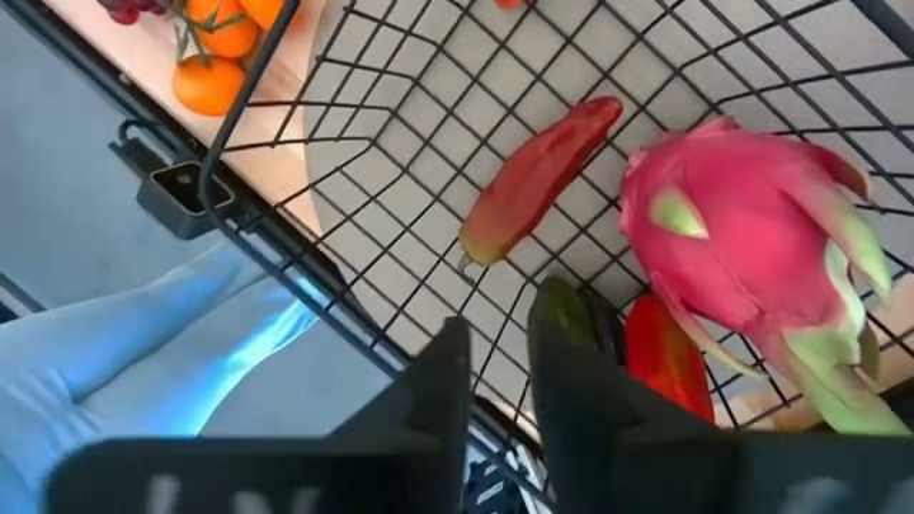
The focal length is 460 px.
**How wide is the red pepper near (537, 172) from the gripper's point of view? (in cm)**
Best guess: 3.5 cm.

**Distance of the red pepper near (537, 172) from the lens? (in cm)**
Close to 26.6 cm.

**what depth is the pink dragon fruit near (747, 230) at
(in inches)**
Close to 7.0 in.

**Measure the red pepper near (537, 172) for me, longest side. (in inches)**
Approximately 5.4 in.

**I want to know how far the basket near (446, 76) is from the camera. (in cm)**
About 28.6 cm from the camera.

